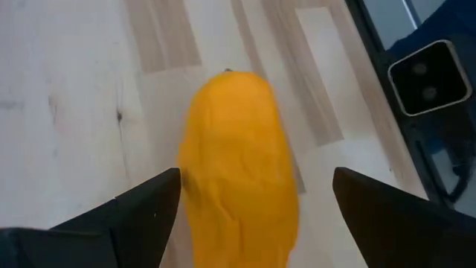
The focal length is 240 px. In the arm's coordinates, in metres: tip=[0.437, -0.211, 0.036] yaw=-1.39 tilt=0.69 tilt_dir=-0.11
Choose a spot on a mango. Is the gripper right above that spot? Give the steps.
Mango: at (239, 161)
Where the gripper would land: (261, 178)
Offset right in the image ≈ -0.010 m
Offset up in the image ≈ 0.007 m
Image right, in the arm's axes = (cos(yaw), sin(yaw)) = (cos(-1.39), sin(-1.39)) = (0.180, -0.984)
Image up, in the arm's axes = (-sin(yaw), cos(yaw)) = (0.984, 0.180)
Move = offset right · image right + offset up · image up = -0.010 · (0.180, -0.984) + 0.007 · (0.984, 0.180) = (0.005, 0.011) m
Target = tip + move = (0.437, -0.211) + (0.005, 0.011) = (0.442, -0.200) m
Length of the move = √(0.005² + 0.011²) = 0.012 m
Lined up (within 0.02 m)? 0.012 < 0.02, so yes
